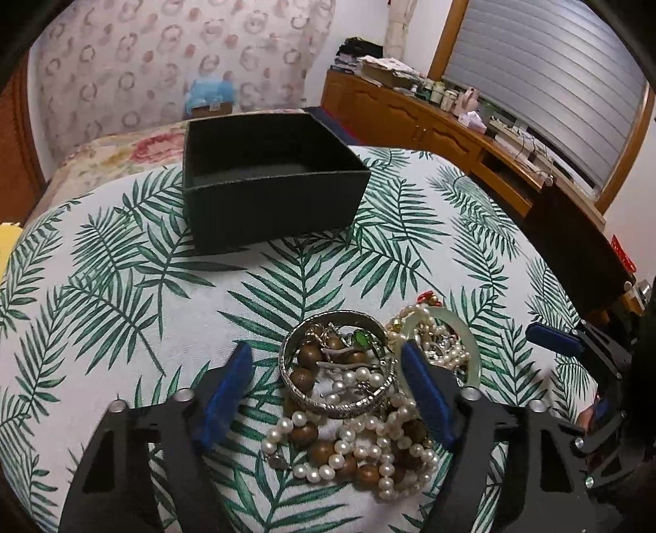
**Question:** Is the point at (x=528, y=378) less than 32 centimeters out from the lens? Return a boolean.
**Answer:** true

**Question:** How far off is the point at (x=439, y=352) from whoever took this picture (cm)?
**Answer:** 14.1

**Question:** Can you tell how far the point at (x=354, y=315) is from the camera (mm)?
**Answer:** 137

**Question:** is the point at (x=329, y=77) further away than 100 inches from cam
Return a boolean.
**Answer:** false

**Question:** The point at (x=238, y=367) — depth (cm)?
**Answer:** 9.2

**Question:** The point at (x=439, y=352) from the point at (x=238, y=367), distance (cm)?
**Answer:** 11.6

